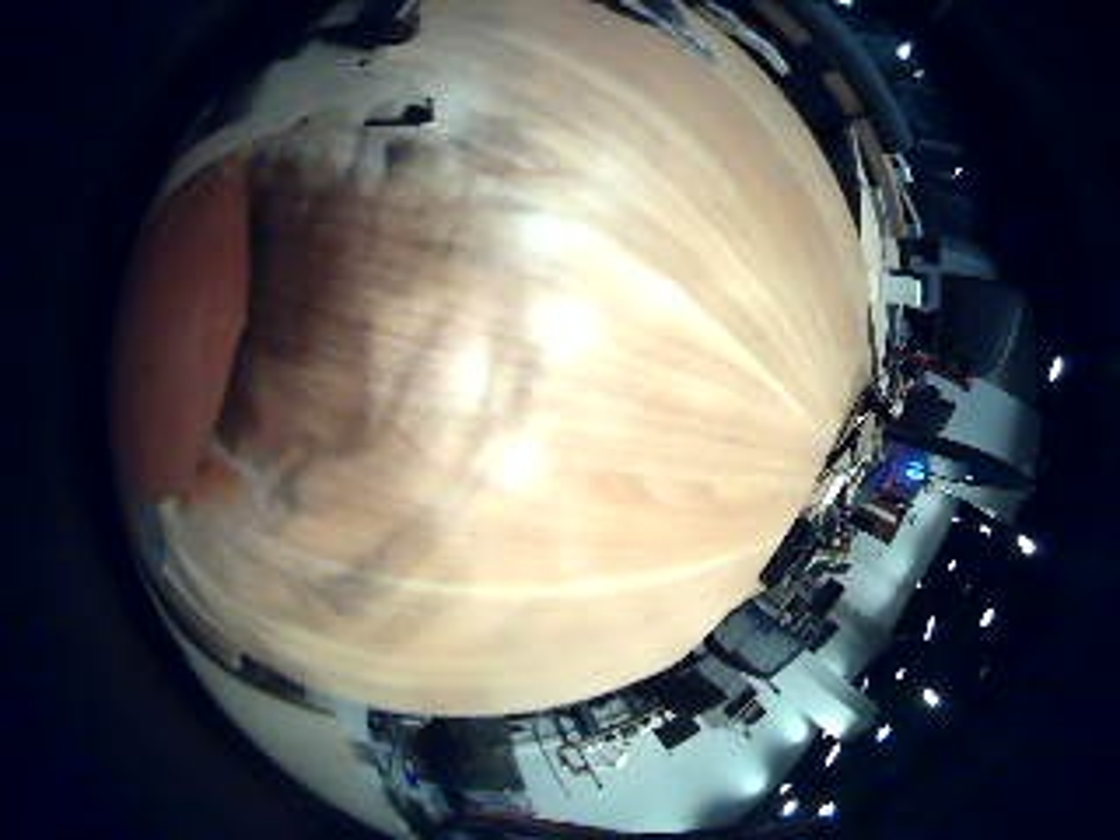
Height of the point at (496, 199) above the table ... 0.0 cm
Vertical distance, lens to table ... 8.6 cm
